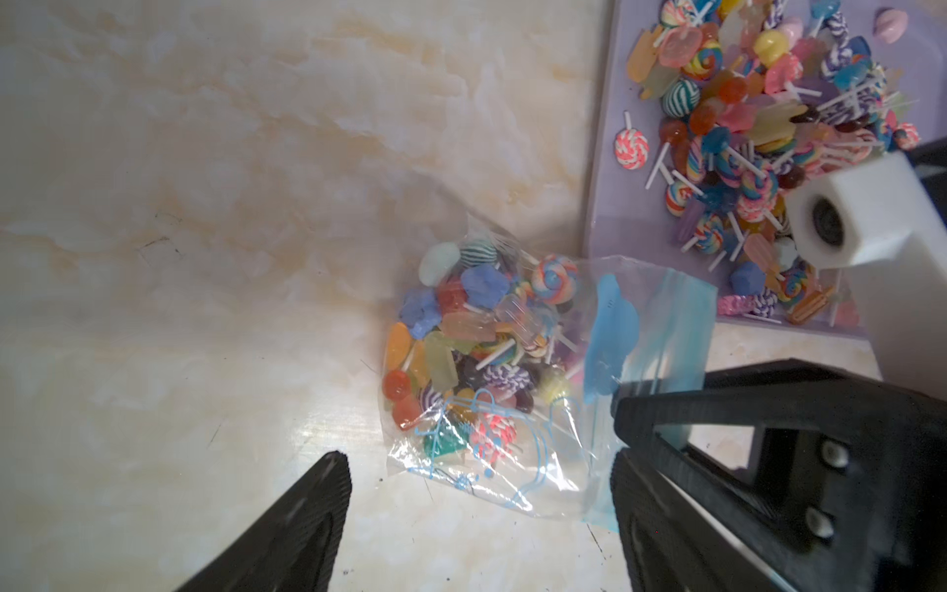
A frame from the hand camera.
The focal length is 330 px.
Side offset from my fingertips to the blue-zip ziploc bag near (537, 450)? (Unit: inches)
Right: 1.2 inches.
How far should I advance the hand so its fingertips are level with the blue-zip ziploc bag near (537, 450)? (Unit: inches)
1.8 inches.
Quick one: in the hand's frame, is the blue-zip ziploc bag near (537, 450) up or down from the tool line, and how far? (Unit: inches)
Down: 1.9 inches.
